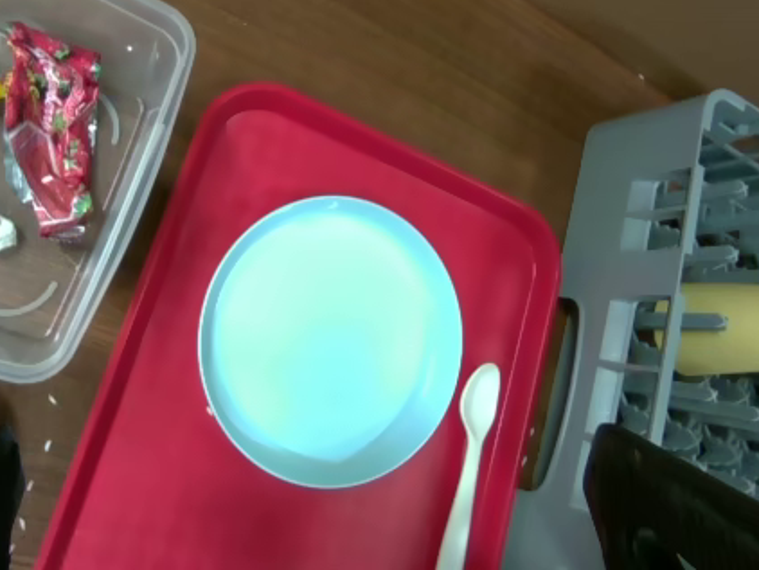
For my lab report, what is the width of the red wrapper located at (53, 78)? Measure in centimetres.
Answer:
4.6 centimetres
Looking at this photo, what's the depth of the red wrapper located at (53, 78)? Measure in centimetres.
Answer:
32.9 centimetres
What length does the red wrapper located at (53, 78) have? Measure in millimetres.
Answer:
109 millimetres
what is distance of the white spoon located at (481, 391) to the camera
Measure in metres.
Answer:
0.423 metres
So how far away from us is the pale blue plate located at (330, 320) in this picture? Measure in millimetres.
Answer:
393 millimetres
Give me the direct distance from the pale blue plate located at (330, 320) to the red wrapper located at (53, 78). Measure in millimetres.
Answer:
225 millimetres
